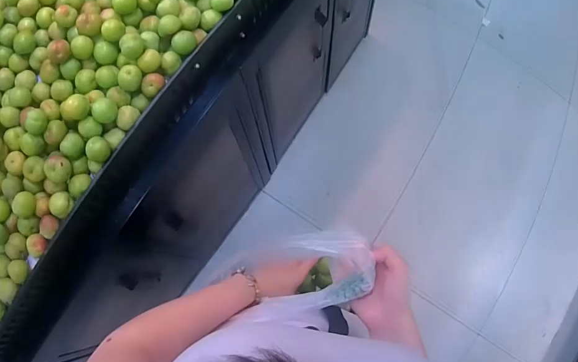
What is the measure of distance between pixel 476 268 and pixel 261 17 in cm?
119.1

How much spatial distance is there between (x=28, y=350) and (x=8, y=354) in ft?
0.143

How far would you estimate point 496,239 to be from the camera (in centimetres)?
133.2

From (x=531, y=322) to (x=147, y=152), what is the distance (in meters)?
1.518

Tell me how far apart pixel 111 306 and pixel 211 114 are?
48.2 centimetres

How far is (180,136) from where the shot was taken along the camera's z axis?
67.7 centimetres

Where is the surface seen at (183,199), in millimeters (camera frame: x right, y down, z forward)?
(-233, 42, 831)

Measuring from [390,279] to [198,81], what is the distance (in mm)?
451

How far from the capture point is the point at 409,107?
147.1 centimetres

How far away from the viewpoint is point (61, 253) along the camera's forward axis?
1.736 ft

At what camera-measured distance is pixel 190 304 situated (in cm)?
45.4

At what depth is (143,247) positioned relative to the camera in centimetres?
78.9

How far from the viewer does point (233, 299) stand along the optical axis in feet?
1.595

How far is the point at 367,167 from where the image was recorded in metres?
1.430

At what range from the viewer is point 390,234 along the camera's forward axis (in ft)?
4.424

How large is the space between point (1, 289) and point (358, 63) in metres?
1.430

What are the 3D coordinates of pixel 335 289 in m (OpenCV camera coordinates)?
(0.054, 0.120, 0.414)

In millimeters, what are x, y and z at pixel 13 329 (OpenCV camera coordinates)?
(-458, 269, 495)
